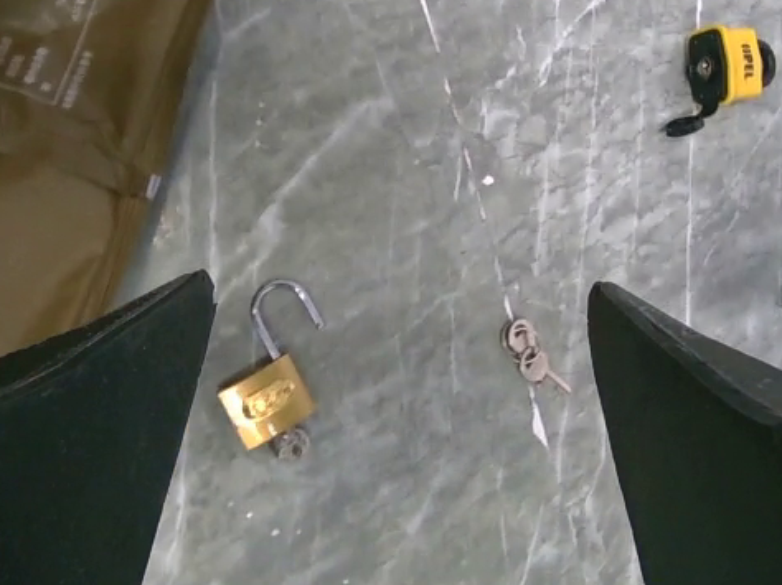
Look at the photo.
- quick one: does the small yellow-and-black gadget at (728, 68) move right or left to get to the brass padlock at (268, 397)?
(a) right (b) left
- (b)
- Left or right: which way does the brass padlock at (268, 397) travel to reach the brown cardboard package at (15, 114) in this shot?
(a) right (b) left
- (b)
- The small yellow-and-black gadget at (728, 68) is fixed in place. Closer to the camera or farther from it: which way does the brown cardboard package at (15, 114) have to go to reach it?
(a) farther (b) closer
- (a)
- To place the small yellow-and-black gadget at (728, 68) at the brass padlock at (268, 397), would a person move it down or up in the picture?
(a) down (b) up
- (a)
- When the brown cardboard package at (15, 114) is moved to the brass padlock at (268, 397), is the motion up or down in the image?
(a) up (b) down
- (b)
